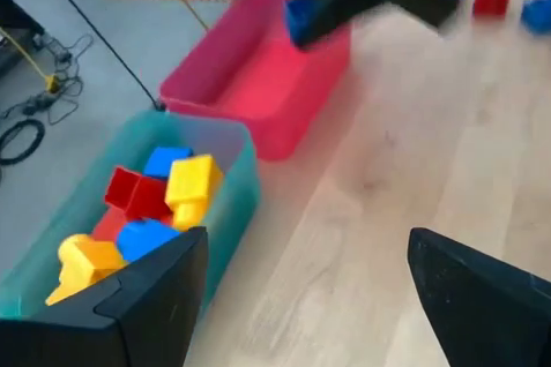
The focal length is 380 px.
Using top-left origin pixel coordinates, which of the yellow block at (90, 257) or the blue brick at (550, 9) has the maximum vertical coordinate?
the yellow block
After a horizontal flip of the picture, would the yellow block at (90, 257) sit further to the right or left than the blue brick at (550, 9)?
right
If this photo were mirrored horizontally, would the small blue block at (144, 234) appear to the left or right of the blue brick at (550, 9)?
right
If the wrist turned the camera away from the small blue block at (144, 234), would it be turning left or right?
right
